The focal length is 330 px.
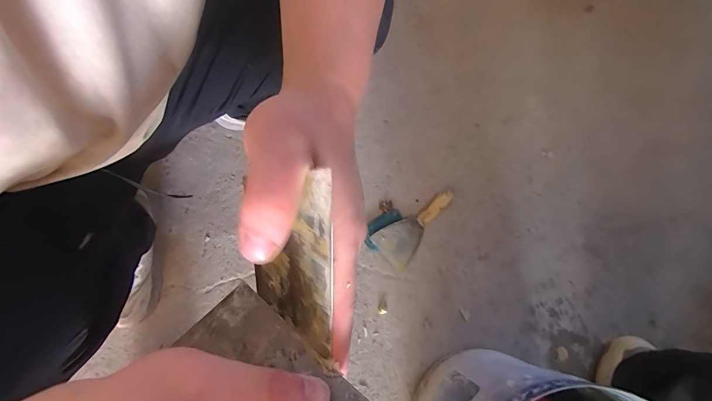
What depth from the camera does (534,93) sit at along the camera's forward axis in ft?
2.593

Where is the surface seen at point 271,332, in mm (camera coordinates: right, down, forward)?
(-52, 82, 202)

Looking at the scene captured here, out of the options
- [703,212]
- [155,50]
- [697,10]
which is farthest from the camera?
[697,10]

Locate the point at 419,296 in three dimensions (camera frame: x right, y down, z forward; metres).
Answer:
(0.129, 0.194, 0.662)

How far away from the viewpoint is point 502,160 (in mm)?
754

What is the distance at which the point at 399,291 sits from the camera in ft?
2.176

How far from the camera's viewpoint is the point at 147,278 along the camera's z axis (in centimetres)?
65.1

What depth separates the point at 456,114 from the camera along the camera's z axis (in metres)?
0.790

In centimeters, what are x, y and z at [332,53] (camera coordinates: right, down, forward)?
(-1.4, -8.5, 19.0)

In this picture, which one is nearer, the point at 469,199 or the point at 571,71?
the point at 469,199

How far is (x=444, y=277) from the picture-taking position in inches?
26.66

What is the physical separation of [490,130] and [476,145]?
52 mm

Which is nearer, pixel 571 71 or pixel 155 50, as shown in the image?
pixel 155 50

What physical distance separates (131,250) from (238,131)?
35.9cm

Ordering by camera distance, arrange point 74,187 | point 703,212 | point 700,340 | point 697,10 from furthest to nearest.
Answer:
point 697,10 → point 703,212 → point 700,340 → point 74,187

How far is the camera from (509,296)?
66.5 cm

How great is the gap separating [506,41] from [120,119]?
2.775ft

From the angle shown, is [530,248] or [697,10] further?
[697,10]

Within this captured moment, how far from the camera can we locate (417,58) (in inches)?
32.74

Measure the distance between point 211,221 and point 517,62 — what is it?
32.12 inches

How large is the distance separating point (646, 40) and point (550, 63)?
0.249 metres

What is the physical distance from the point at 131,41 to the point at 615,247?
2.803ft

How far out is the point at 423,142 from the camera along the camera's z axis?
2.513ft
